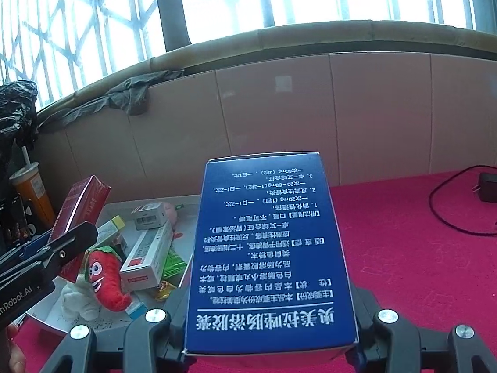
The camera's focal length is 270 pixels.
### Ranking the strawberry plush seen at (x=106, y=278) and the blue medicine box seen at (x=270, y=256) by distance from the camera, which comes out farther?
strawberry plush

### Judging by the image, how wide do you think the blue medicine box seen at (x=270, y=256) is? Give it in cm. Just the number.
4.9

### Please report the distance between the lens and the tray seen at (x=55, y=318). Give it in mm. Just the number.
283

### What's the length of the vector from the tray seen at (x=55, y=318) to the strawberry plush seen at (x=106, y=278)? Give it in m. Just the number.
0.170

